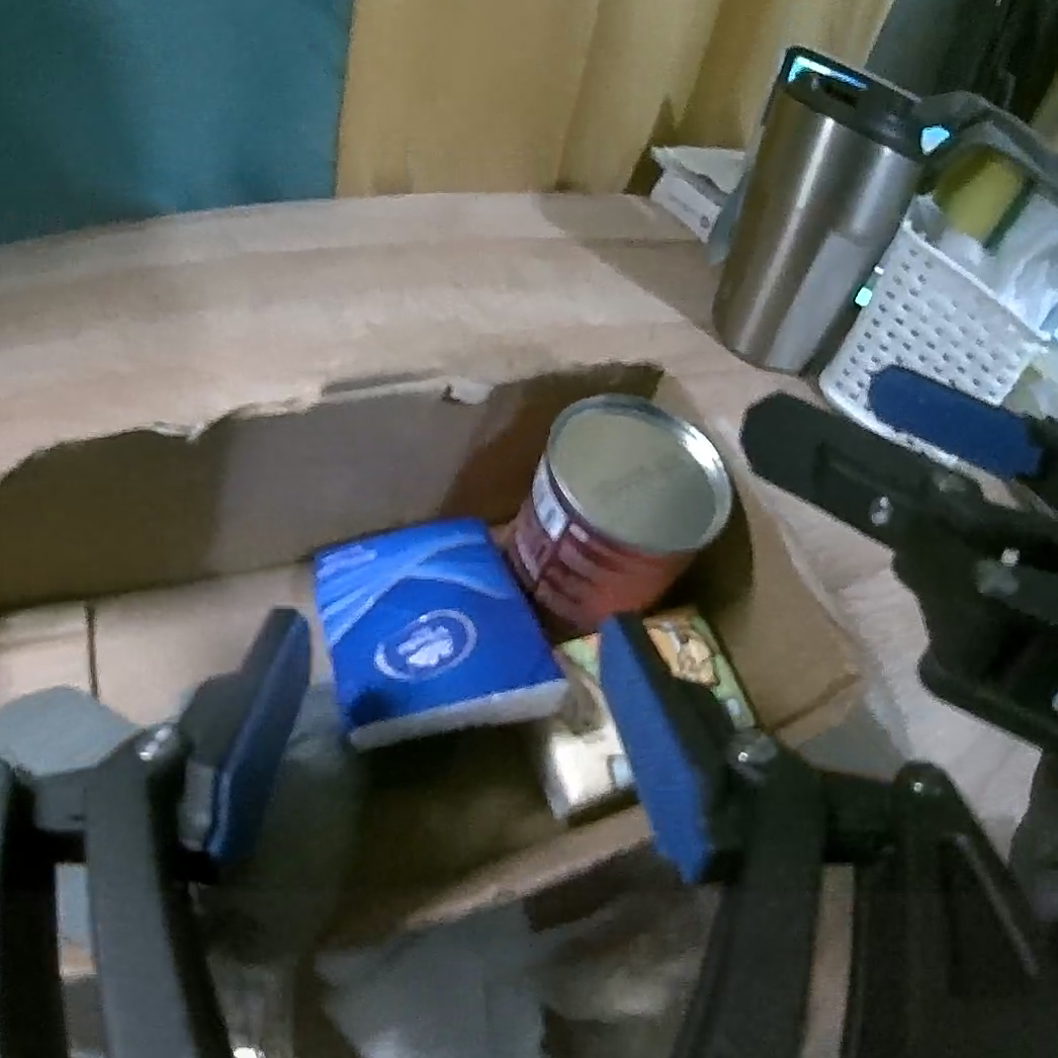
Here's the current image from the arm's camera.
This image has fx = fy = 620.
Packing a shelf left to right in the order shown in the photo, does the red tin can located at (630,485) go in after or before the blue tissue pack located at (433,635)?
After
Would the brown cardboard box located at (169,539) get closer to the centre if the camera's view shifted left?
Yes
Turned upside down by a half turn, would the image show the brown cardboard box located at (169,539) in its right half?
Yes
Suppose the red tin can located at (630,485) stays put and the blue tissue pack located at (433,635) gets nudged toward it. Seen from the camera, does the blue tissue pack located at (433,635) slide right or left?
Right
